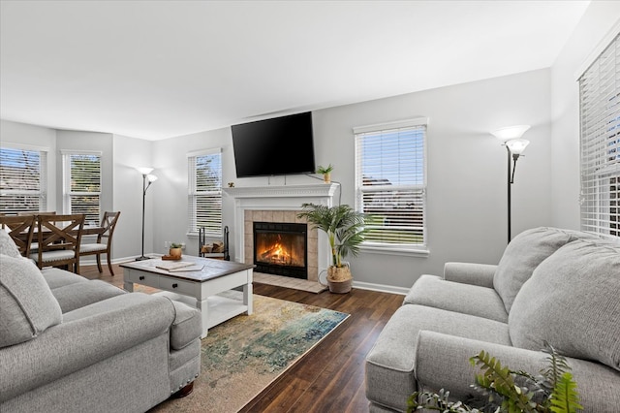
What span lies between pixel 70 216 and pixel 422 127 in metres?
4.62

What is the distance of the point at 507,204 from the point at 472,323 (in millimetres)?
2115

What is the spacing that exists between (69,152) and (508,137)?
6.78 meters

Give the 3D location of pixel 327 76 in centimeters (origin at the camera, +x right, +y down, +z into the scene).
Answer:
(19, -140, 318)

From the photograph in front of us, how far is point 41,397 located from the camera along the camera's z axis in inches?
44.2

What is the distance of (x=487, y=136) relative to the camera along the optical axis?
323 cm

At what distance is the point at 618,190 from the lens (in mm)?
1785

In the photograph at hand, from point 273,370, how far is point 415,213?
2482 millimetres

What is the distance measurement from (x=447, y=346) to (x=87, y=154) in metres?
6.60

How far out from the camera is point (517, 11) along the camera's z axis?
2135 millimetres

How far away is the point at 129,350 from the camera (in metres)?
1.41

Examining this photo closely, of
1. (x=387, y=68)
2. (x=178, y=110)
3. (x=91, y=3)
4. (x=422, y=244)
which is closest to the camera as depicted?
(x=91, y=3)

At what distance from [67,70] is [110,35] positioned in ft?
3.48

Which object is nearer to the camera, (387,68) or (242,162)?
(387,68)

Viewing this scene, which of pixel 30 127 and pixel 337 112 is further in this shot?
pixel 30 127

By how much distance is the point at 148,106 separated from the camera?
4.12 metres

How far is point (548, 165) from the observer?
2979mm

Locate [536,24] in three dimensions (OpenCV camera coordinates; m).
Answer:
(1.76, -1.41, 2.30)

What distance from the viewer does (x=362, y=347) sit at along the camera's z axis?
2.32m

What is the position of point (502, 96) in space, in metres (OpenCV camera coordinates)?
(2.05, -1.17, 3.16)

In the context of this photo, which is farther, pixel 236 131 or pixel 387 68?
pixel 236 131

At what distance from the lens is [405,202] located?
370cm

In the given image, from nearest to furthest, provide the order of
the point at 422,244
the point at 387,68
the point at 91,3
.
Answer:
the point at 91,3
the point at 387,68
the point at 422,244
